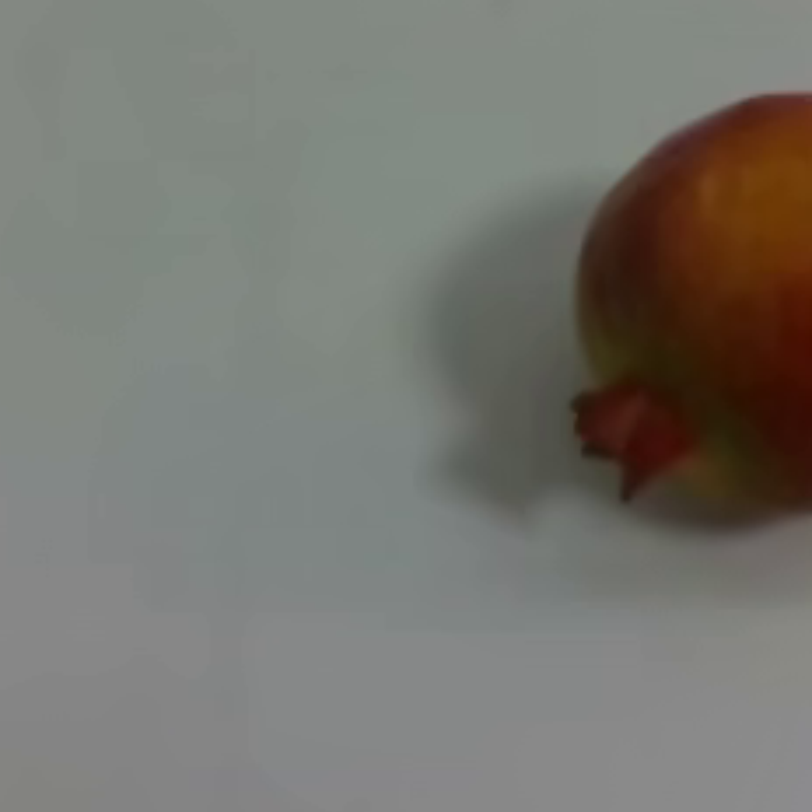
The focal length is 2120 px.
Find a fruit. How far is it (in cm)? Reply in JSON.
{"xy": [789, 278], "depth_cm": 37.0}
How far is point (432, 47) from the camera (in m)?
0.488
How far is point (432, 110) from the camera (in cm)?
47.6
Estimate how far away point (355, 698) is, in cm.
39.1
